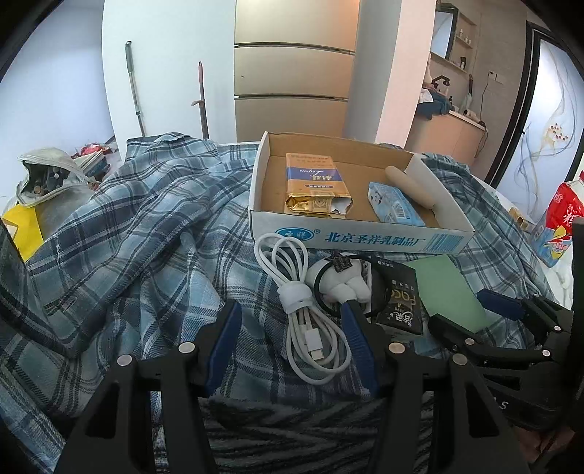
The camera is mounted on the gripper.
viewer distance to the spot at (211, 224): 21 centimetres
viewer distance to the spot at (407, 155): 31 centimetres
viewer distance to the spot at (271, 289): 17 centimetres
